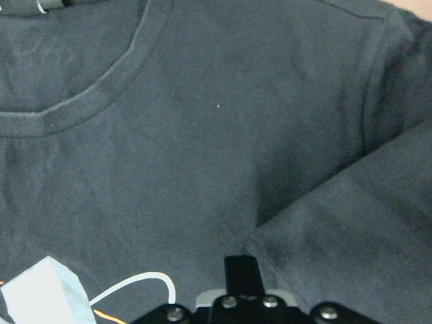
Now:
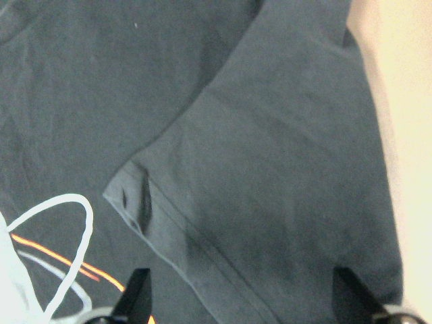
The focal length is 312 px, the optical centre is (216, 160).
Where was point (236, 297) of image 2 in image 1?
out of view
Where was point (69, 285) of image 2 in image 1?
out of view
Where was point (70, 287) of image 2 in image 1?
out of view
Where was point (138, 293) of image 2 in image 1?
on the gripper
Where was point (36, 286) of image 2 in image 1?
out of view
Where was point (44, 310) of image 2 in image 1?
out of view
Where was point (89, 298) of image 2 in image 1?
out of view
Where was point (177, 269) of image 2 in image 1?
out of view
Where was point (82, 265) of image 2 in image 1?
out of view
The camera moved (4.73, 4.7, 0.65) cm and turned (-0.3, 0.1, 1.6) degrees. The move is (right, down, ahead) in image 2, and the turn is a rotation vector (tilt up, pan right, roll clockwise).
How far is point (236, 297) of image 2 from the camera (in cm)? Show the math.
Same point in image 1: out of view, so can't triangulate
Depth ≈ 15.5 cm
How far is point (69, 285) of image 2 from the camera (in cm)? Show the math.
Same point in image 1: out of view, so can't triangulate
Depth ≈ 17.4 cm
